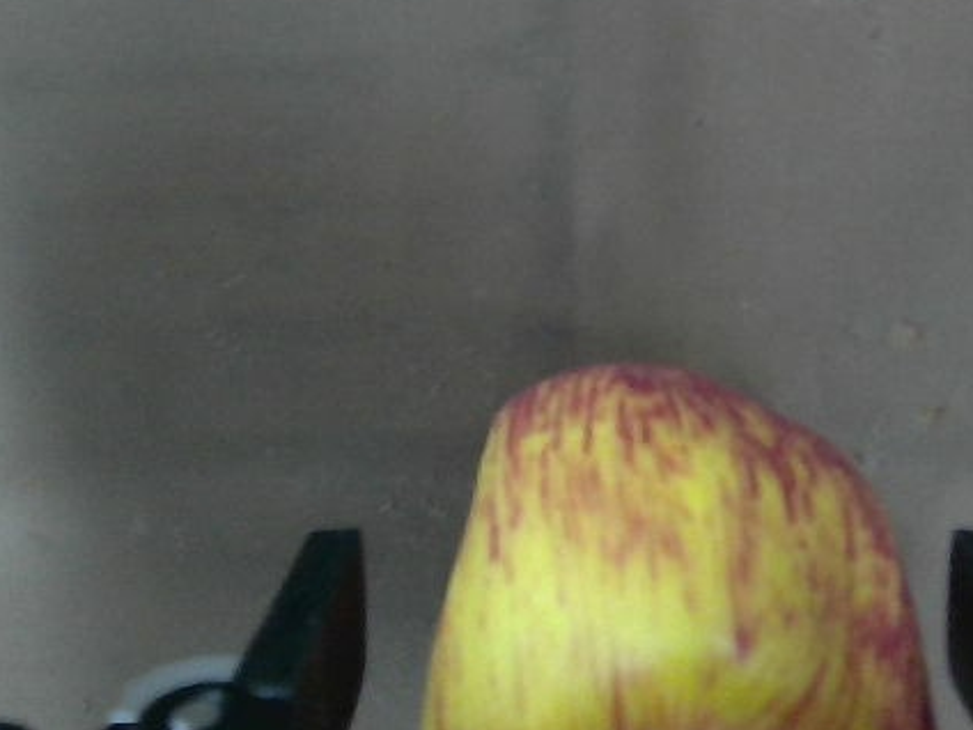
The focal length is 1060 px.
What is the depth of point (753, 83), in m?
0.15
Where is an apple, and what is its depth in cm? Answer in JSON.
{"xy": [675, 600], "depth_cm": 10.8}
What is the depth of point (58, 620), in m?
0.17
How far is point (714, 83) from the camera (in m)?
0.15
